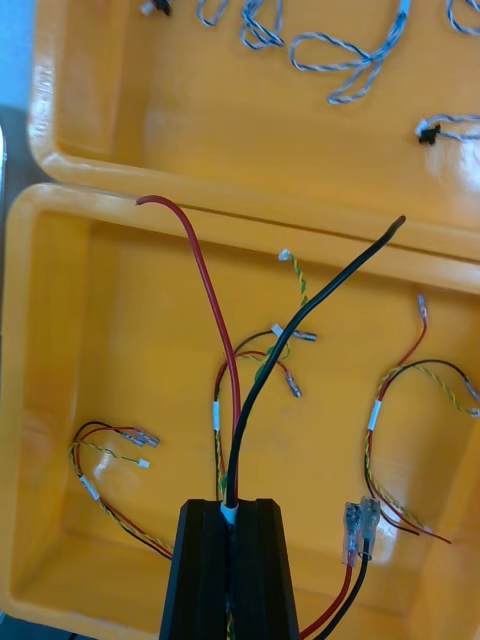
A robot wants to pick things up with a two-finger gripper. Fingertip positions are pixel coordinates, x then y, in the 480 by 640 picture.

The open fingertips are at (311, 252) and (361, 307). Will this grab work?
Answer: No

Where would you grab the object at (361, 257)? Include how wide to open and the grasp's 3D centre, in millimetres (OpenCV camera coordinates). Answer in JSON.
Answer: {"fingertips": [[355, 228], [391, 265]], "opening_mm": 27, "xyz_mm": [74, -38, 204]}

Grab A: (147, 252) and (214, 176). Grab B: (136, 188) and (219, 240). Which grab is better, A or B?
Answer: A

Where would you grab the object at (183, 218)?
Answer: [[150, 254], [206, 173]]

